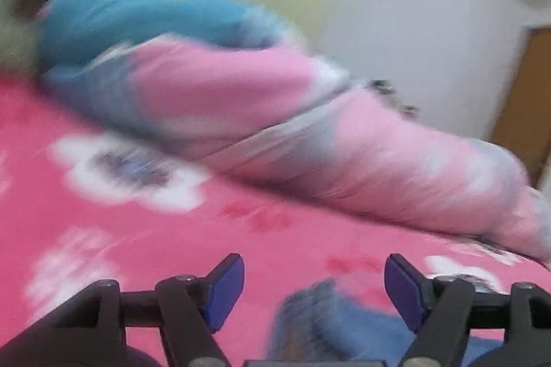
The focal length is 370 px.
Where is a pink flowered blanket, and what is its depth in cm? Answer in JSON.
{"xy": [280, 118], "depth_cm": 61.5}
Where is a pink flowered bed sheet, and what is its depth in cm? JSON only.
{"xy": [39, 204], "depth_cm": 29.4}
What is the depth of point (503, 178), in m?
0.910
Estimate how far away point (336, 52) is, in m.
2.549
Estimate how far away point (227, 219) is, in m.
0.490
